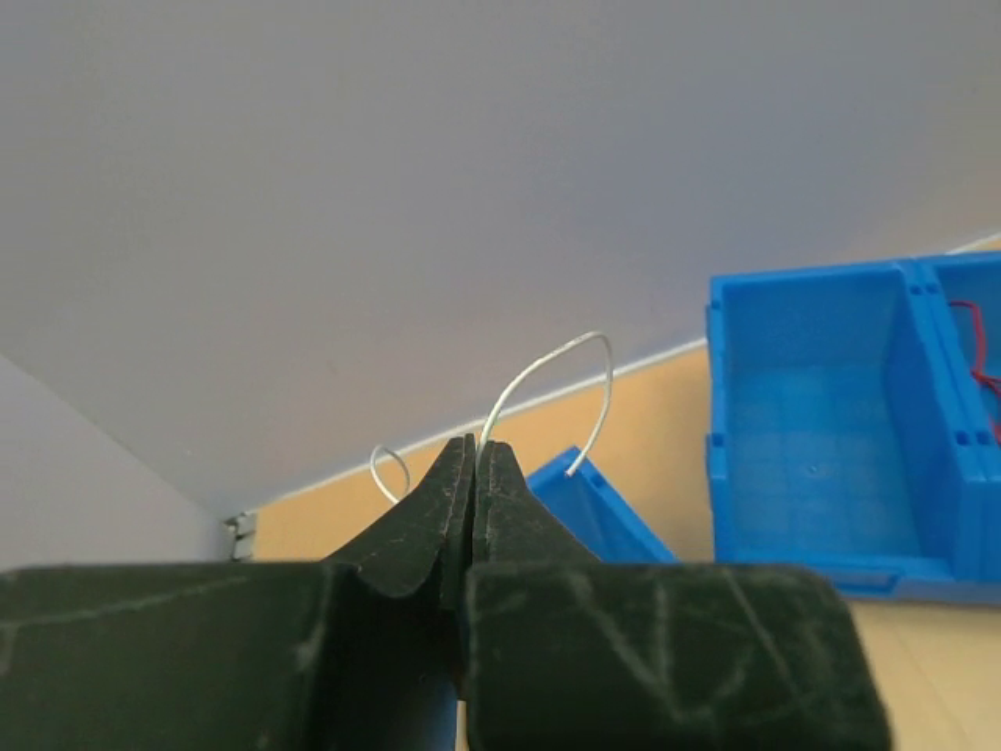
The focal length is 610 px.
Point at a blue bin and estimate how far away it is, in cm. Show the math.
Position in the image: (846, 468)
Edges: (830, 269), (859, 594)
Size in pixels = sqrt((859 - 830)^2 + (594 - 269)^2) = 326 px
Real size: about 24.6 cm
Depth = focal length * real size / size in pixels = 610 * 24.6 / 326 = 46.0 cm
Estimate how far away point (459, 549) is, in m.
0.084
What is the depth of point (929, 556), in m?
0.413
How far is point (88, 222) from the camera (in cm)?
42.5
